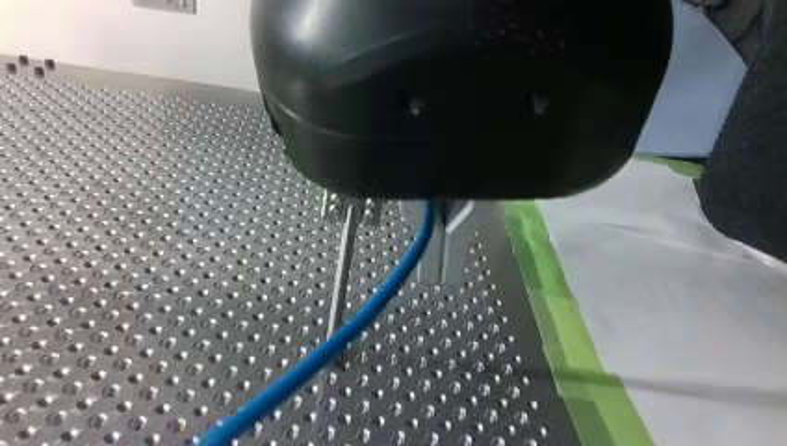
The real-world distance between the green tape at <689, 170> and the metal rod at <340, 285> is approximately 658 millimeters.
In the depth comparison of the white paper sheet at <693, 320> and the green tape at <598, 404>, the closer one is the green tape.
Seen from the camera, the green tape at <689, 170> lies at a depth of 800 millimeters.
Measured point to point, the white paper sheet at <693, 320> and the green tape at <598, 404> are 167 millimeters apart.
